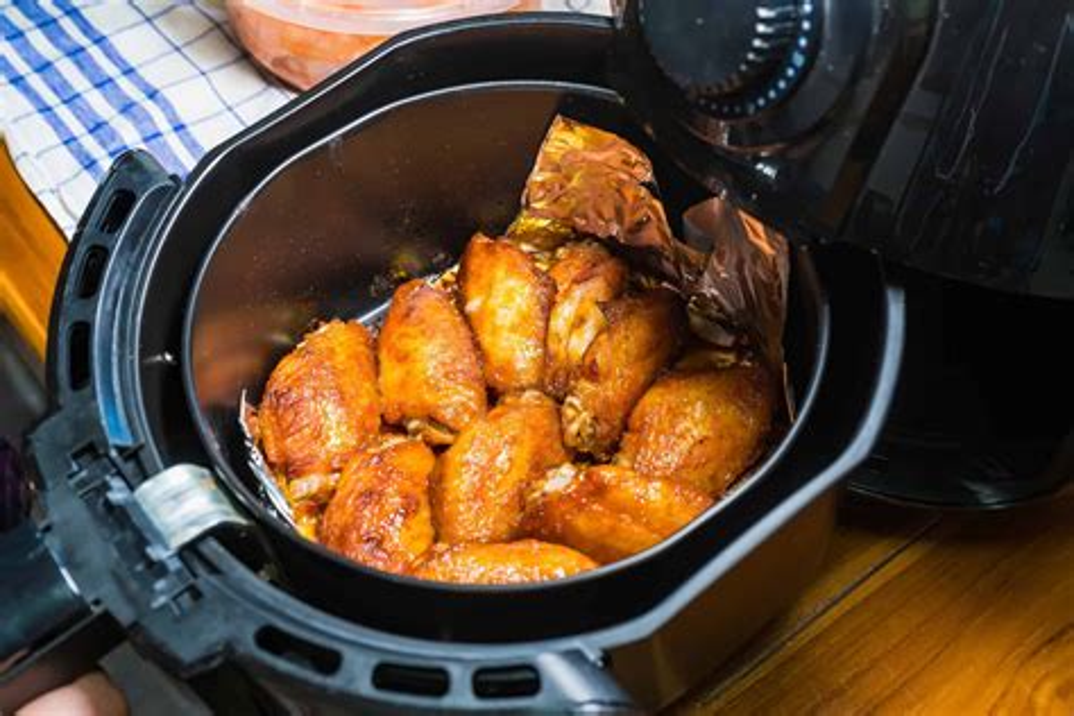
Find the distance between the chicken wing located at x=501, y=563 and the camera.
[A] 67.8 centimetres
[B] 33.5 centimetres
[A]
